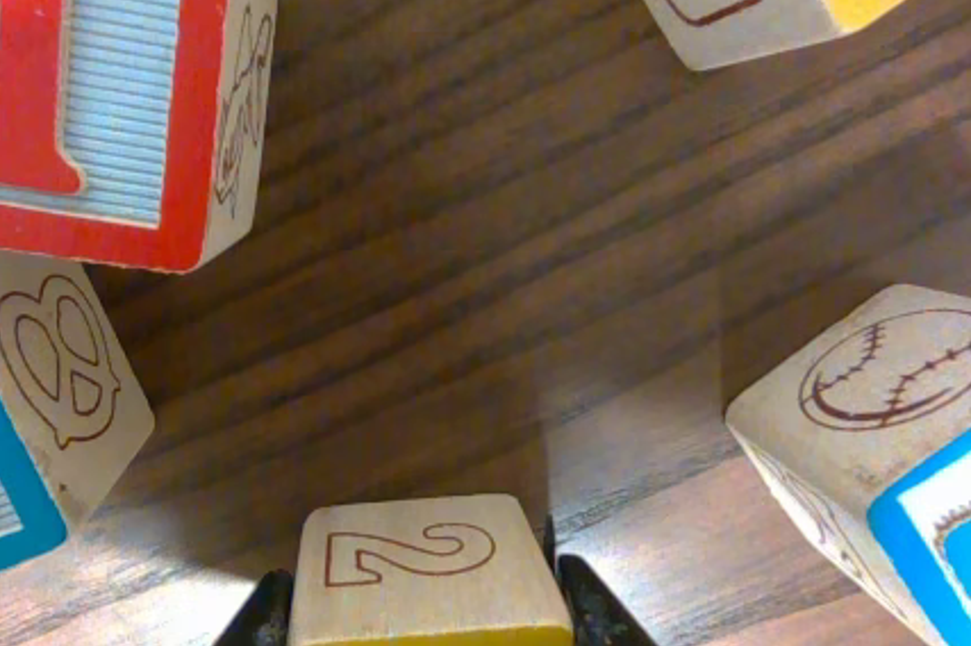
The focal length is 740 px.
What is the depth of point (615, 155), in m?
0.091
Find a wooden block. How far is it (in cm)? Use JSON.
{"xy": [428, 615], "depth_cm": 8.0}
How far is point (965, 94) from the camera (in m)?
0.091
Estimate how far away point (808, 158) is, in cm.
9.2
